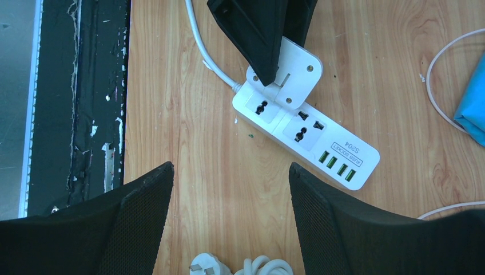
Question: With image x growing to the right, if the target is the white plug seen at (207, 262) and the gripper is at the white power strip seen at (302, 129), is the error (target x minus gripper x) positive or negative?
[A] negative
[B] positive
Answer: [A]

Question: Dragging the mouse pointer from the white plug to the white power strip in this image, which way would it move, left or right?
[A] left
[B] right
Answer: [B]

